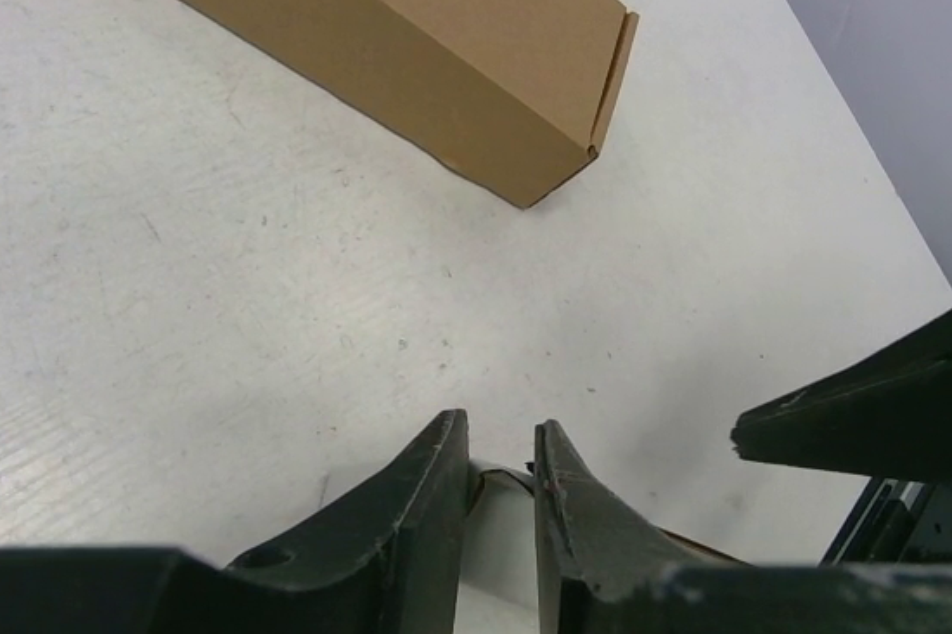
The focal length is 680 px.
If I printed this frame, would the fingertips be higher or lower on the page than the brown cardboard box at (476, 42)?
lower
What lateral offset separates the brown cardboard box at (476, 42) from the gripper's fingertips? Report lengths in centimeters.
1.3 cm left
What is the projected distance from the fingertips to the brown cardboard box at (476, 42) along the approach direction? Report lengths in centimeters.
15.9 cm
